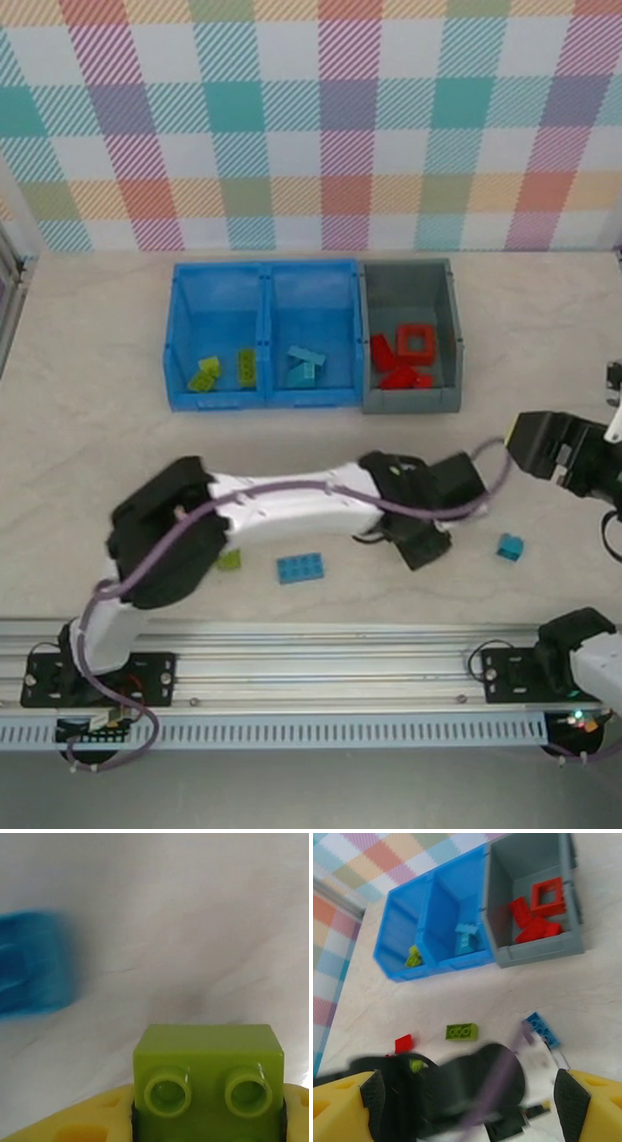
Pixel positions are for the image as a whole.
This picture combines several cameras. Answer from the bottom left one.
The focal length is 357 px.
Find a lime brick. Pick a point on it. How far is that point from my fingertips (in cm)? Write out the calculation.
Where the fingertips would meet: pixel (209, 1106), depth ≈ 9.3 cm
Lime brick: pixel (209, 1070), depth ≈ 7.6 cm
Ahead = object depth - fingertip depth = 7.6 - 9.3 = -1.7 cm
Right of the fingertips ≈ 0.0 cm
Down from the fingertips ≈ -1.4 cm
Total distance = √(ahead² + right² + down²) = √((-1.7)² + 0.0² + (-1.4)²) = 2.2 cm
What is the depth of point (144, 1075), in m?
0.076
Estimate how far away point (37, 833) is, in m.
0.121
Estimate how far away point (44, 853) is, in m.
0.122
